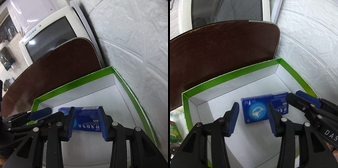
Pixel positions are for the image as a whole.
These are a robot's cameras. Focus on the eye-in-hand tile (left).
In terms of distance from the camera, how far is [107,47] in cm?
16.0

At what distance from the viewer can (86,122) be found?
14.2cm

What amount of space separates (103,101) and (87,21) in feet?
0.772

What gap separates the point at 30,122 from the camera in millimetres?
181

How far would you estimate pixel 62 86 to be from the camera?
221 mm

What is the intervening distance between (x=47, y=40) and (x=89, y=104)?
9.01 inches

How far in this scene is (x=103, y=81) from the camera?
0.220m

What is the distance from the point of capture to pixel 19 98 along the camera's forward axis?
0.825ft

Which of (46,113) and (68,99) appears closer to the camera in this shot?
(46,113)

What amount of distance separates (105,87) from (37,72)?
0.204 metres

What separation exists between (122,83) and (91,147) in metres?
0.157

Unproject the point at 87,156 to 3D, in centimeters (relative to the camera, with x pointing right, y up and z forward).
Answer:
(0.5, -15.6, 11.8)

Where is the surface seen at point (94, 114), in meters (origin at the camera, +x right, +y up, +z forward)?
(0.019, -0.058, 0.141)

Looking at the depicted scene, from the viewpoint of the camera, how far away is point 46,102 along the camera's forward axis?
255 millimetres

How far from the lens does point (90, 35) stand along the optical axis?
0.622 ft

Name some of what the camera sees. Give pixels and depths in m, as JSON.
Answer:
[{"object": "blue box", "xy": [85, 124], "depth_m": 0.142}]

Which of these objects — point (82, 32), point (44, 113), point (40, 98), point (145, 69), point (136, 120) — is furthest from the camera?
point (40, 98)

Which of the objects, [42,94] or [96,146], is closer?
[96,146]
